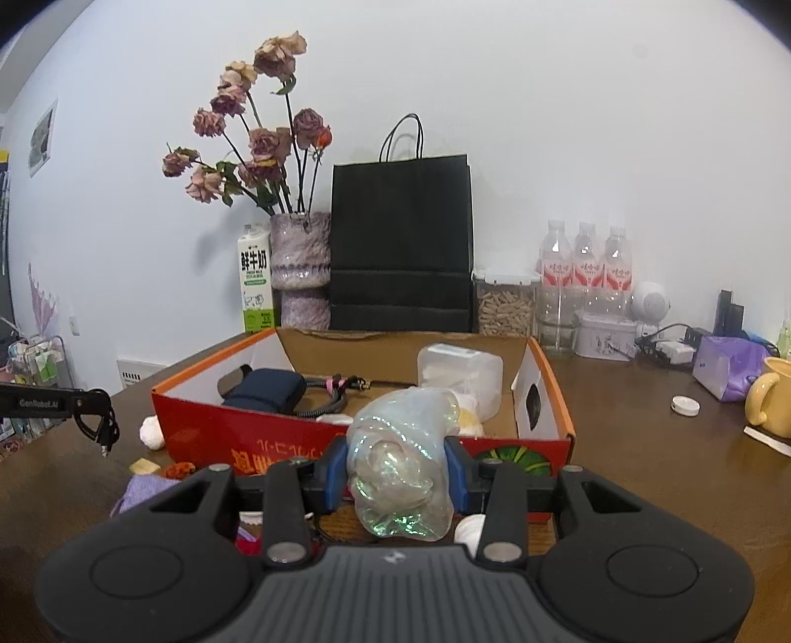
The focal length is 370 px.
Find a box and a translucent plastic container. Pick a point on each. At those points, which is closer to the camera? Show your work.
Box: at (253, 244), depth ≈ 70.8 cm
Translucent plastic container: at (465, 371), depth ≈ 36.0 cm
Depths: 36.0 < 70.8
Closer: translucent plastic container
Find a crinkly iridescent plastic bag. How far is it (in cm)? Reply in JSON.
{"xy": [396, 463], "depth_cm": 12.7}
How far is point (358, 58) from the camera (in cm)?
60.8
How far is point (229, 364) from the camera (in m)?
0.38
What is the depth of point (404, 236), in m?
0.61
